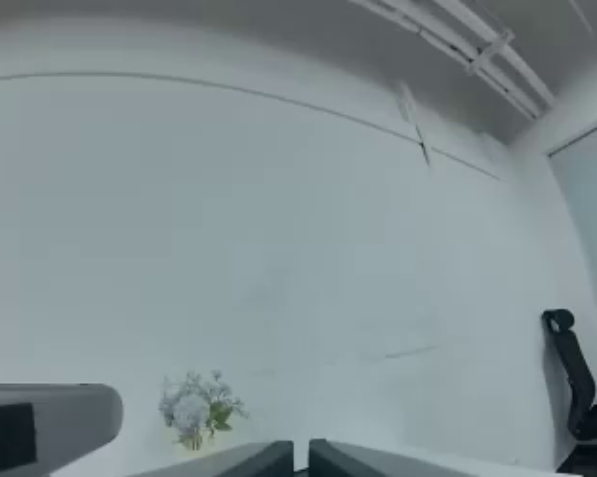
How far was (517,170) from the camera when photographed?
2104 millimetres

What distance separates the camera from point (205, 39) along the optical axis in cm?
115.2

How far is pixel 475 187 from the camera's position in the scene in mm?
1608

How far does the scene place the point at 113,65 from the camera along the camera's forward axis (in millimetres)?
909

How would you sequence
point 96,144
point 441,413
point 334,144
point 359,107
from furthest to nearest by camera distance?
point 359,107 > point 334,144 > point 441,413 > point 96,144

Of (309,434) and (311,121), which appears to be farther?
(311,121)

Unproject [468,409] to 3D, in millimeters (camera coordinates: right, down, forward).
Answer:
(697, 659, 929)

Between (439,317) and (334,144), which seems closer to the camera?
(439,317)

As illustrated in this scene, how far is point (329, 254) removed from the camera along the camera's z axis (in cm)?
93.2

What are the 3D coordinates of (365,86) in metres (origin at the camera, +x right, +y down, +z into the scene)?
(0.347, -0.817, 1.496)

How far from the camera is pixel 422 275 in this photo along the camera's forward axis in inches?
42.82

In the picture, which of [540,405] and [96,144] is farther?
[540,405]

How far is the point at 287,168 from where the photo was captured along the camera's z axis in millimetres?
1011

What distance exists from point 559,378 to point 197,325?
7.308ft

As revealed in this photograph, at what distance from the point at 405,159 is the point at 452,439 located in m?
1.24

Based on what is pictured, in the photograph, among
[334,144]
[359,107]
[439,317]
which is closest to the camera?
[439,317]

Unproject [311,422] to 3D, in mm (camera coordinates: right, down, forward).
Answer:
(37, 497, 680)

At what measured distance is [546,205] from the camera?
6.158 feet

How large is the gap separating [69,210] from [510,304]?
1.92m

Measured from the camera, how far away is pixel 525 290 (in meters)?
1.47

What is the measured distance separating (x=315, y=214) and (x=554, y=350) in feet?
6.10

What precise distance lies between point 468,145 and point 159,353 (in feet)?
6.88

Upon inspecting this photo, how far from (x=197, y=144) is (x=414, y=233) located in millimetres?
885
